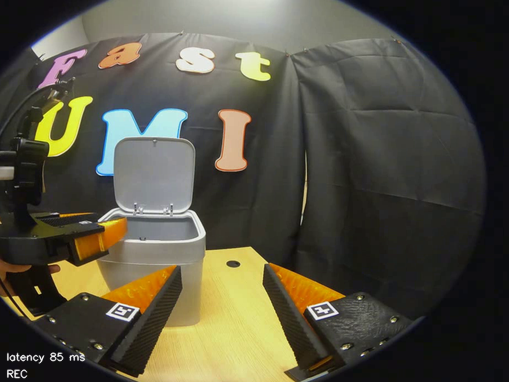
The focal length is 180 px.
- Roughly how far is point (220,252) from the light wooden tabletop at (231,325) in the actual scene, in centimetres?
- 47.0 centimeters
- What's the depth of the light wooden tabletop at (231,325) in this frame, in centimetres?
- 28.6 centimeters
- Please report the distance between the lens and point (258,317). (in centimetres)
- 32.5 centimeters
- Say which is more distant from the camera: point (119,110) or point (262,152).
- Point (262,152)
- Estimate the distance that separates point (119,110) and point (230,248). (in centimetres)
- 87.3 centimeters
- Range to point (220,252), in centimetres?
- 74.0 centimeters
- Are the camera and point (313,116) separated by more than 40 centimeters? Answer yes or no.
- Yes
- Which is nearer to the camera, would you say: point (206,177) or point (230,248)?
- Point (206,177)
